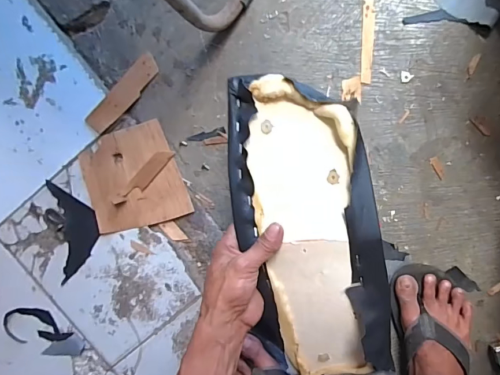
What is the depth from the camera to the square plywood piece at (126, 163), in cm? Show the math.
Edge pixels: (117, 130), (149, 225)
Real span across the line of sight ~ 16.1 cm
Span in pixels = sqrt((149 - 117)**2 + (225 - 130)**2) = 100 px
Focal length ~ 370 px
Distance from the camera = focal length * real span / span in pixels = 370 * 16.1 / 100 = 59.6 cm
